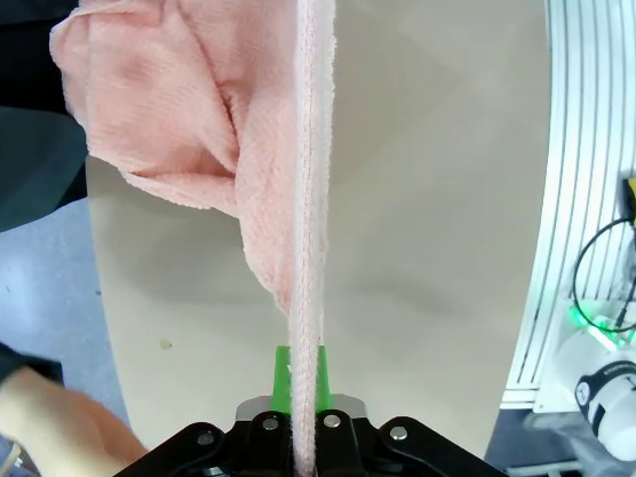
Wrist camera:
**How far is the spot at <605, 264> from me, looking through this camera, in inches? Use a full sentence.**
Relative to the camera, the spot at <605, 264> sits at a depth of 24.2 inches.

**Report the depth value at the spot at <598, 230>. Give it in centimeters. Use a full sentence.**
The camera is separated from the spot at <598, 230> by 60.2 centimeters.

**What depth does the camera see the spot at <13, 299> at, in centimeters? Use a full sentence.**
The distance from the camera to the spot at <13, 299> is 162.8 centimeters.

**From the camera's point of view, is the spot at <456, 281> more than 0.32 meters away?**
Yes.

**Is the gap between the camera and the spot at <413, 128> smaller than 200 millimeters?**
No.

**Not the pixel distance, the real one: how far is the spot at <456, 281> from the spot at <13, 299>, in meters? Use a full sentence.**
The spot at <456, 281> and the spot at <13, 299> sit about 2.023 meters from each other.

